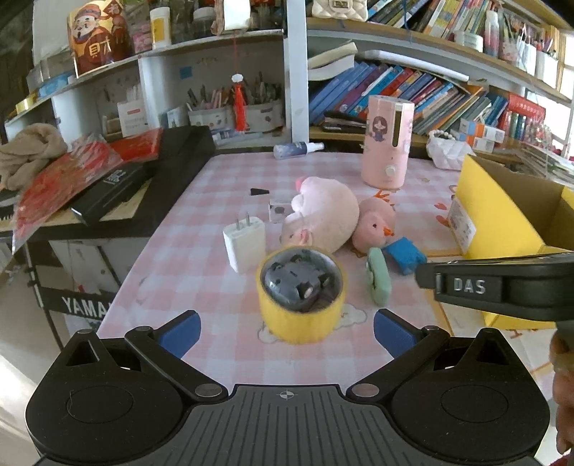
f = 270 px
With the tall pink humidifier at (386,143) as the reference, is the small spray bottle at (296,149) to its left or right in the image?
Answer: left
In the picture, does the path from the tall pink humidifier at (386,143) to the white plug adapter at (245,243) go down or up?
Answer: down
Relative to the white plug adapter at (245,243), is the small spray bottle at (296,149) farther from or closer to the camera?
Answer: farther
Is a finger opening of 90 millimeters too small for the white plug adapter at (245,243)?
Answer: no
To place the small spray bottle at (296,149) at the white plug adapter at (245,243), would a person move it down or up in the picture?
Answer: down
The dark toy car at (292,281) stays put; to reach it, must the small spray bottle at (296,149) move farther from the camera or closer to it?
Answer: closer
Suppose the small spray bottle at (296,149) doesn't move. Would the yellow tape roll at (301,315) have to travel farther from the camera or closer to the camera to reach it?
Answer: farther
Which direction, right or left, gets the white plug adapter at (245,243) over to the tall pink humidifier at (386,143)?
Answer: right
